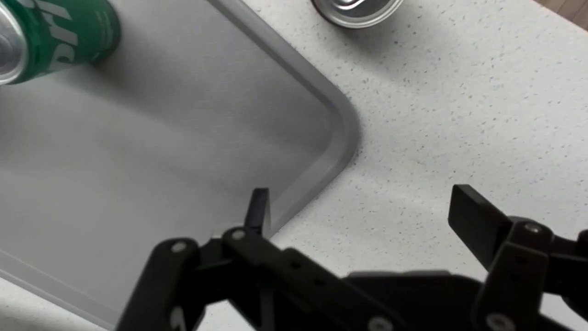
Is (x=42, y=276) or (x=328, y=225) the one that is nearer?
(x=328, y=225)

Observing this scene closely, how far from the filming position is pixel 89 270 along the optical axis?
401mm

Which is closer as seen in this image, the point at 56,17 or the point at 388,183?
the point at 56,17

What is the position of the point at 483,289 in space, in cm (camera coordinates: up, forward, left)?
(-3.0, 7.8, -4.4)

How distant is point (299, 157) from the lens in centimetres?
33.2

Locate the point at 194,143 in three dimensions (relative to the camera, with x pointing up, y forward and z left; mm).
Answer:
(18, 326, 100)

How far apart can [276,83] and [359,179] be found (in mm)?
129

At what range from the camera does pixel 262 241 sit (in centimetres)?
10.6

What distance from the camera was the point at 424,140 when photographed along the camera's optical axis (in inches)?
12.79

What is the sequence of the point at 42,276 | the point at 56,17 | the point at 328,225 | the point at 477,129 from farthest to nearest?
the point at 42,276, the point at 328,225, the point at 477,129, the point at 56,17

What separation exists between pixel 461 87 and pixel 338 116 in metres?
0.113

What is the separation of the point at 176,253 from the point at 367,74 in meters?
0.243

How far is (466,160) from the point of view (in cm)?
33.3

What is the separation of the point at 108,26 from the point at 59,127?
0.122m

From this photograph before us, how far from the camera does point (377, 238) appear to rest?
37.8 cm

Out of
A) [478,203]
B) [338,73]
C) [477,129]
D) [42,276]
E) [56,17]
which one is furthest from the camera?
[42,276]

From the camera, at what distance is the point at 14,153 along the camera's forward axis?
0.334 metres

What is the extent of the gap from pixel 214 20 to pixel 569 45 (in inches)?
11.83

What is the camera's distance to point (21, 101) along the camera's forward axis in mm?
310

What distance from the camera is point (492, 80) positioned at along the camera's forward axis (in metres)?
0.298

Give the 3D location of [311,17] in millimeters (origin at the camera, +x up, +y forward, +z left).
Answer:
(119, 278, -12)

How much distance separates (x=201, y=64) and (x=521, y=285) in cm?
27.8

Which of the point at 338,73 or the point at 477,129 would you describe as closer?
the point at 338,73
